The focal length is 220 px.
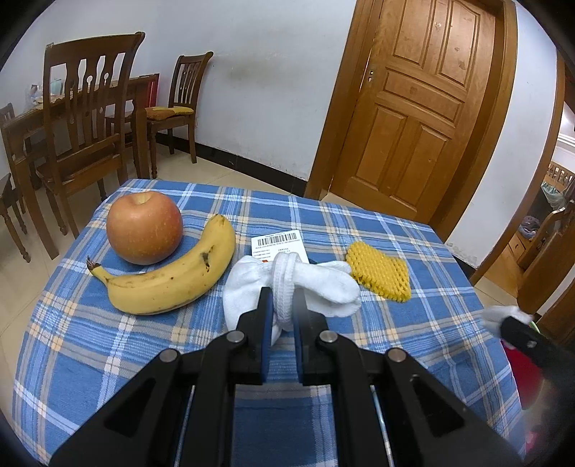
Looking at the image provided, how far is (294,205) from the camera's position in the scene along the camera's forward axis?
1.026ft

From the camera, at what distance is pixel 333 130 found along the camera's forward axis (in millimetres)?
1158

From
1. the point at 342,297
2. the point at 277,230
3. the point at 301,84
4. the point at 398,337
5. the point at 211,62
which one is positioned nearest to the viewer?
the point at 342,297

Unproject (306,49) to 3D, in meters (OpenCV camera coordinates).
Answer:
(0.123, -1.107, 0.946)

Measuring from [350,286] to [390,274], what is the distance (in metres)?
0.127

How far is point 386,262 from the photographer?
23.7cm

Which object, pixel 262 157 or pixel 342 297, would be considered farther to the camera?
pixel 262 157

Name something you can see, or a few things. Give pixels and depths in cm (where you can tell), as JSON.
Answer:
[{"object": "knotted white sock", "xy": [287, 287], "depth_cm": 11.7}, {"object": "blue checked tabletop", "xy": [82, 345]}, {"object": "banana", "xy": [172, 277], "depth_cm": 14.2}, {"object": "apple", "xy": [145, 227], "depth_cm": 15.0}]

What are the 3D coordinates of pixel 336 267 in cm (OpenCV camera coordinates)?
(3.3, 1.9, 14.1)

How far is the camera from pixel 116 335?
0.121 meters

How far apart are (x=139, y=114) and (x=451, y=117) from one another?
177.8 cm

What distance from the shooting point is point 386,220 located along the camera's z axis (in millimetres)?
346

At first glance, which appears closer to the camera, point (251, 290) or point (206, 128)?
point (251, 290)

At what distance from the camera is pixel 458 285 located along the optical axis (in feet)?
0.836

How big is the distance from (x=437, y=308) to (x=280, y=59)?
57.69 inches

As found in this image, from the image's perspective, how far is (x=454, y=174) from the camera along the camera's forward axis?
3.530 feet

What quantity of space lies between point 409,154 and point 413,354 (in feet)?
4.623

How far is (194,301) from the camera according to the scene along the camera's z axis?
0.548 ft
